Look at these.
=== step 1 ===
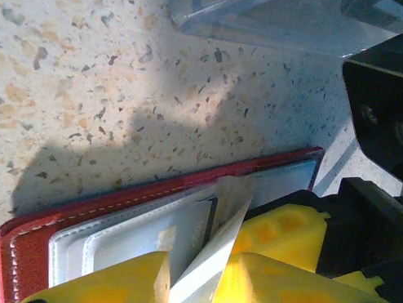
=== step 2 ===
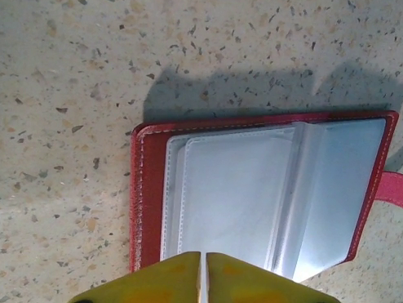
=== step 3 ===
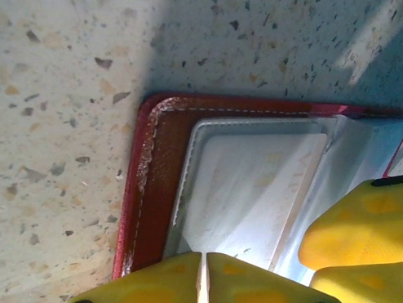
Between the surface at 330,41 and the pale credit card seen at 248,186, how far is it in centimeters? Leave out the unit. 5.0
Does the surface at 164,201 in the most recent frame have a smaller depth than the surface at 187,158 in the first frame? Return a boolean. True
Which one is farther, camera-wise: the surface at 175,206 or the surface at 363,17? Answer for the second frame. surface at 363,17
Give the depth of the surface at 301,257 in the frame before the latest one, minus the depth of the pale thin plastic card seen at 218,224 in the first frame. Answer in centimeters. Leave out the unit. 4.8
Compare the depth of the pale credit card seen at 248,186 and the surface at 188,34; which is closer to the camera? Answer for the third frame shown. surface at 188,34
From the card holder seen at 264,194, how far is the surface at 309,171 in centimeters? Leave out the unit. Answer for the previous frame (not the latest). 2.6
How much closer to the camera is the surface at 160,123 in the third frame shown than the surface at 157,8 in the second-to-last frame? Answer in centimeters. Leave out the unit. 3.5
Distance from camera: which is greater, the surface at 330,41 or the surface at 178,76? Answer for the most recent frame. surface at 330,41
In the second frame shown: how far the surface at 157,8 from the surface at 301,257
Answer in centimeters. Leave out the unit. 14.7
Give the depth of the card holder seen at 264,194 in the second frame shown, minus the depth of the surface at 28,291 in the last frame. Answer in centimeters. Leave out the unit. 7.5
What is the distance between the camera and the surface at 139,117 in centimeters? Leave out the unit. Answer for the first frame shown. 9.3
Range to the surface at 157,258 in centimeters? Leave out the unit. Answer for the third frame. 8.4
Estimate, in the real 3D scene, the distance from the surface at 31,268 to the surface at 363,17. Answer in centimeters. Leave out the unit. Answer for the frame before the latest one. 17.7
